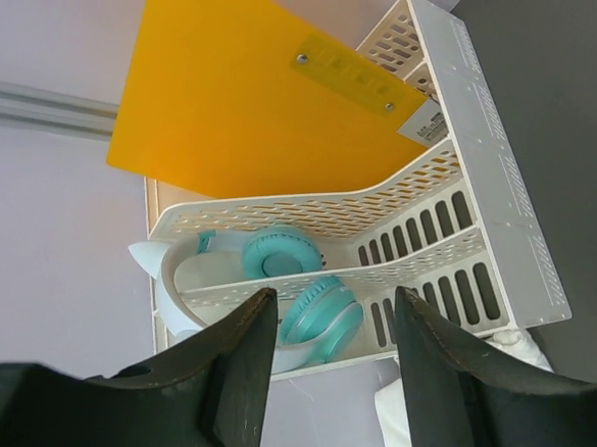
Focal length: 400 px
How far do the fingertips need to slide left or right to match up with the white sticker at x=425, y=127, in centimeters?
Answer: 8.2cm to the right.
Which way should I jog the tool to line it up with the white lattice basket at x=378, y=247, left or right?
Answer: Easy: right.
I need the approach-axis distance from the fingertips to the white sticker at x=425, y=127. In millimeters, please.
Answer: Around 238mm to go.
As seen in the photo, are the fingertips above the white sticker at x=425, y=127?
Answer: No.
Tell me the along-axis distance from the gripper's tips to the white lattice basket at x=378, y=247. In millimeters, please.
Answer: Roughly 256mm.
